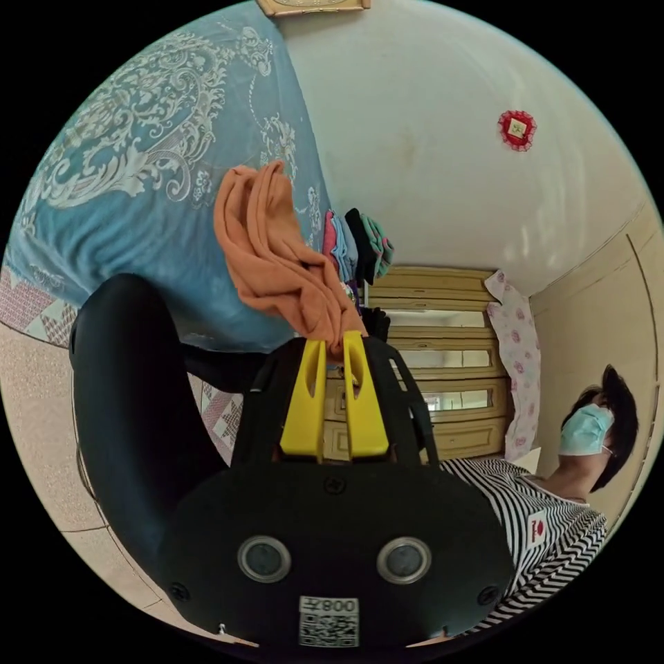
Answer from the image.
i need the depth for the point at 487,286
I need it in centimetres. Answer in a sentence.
Looking through the camera, the point at 487,286 is about 176 centimetres away.
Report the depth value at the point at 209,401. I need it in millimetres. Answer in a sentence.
Relative to the camera, the point at 209,401 sits at a depth of 969 millimetres.
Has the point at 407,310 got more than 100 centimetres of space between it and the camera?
Yes
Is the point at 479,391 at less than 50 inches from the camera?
No
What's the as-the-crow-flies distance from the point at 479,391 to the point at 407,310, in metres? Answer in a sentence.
The point at 479,391 and the point at 407,310 sit about 1.18 metres from each other.
